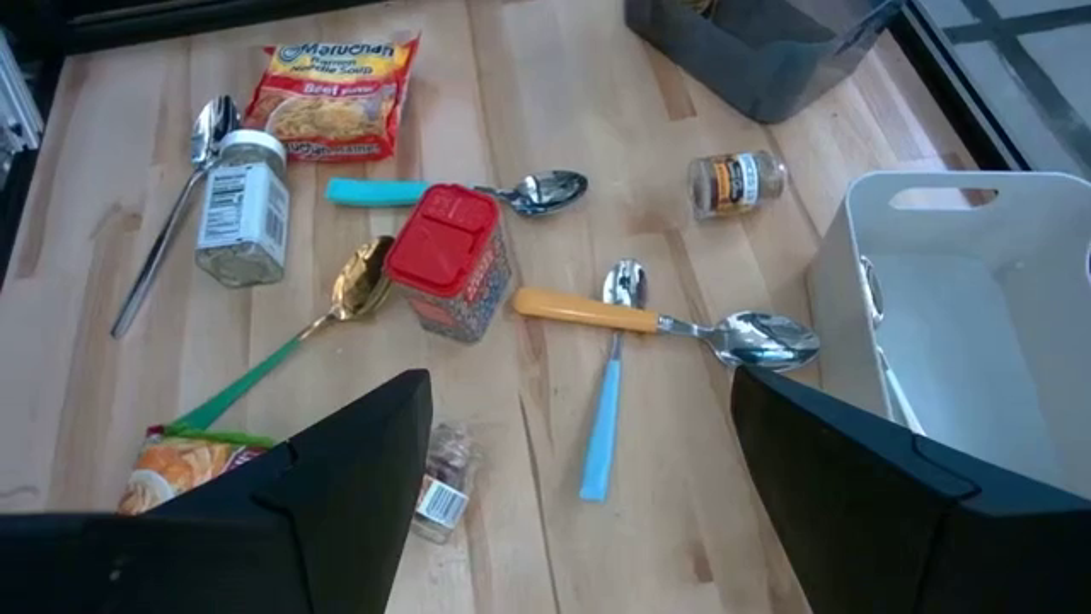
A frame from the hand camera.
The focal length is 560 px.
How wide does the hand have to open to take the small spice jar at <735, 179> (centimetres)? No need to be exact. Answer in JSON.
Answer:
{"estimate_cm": 4}
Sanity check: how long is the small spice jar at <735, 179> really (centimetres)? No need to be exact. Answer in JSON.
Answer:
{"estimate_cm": 6}
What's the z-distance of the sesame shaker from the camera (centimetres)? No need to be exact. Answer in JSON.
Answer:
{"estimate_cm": 37}
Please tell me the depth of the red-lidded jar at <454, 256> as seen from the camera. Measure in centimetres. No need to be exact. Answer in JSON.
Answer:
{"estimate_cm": 30}
